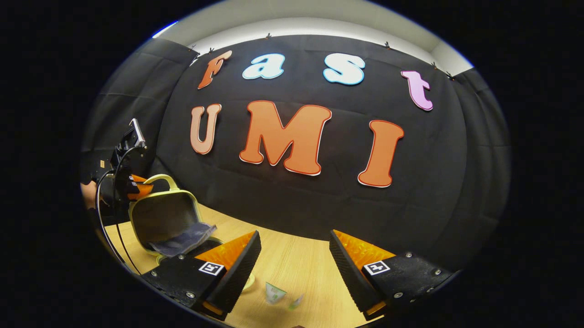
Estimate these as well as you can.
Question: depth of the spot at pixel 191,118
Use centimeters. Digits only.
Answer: 67.2

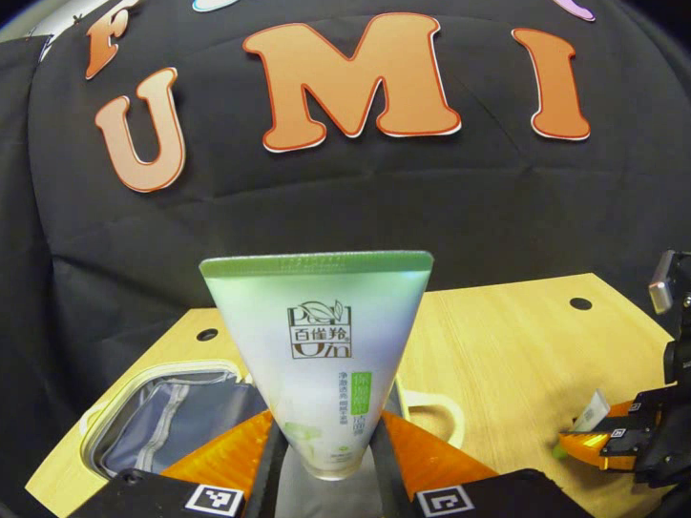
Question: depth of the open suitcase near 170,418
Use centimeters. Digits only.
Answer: 35.0

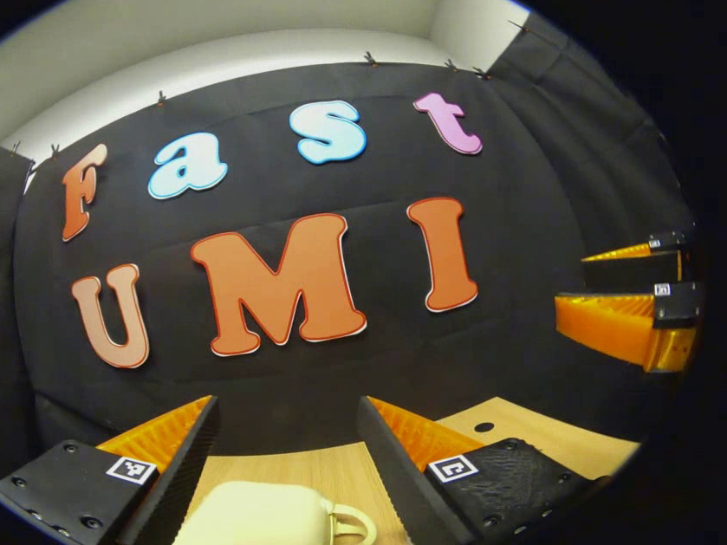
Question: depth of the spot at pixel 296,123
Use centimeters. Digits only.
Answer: 63.6

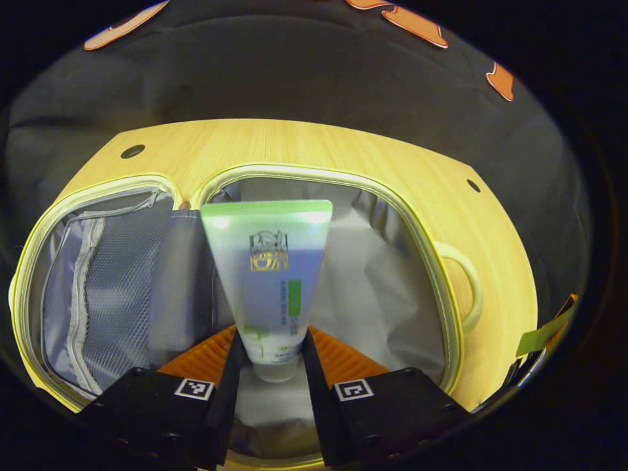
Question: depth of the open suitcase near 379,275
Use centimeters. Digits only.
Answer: 22.3

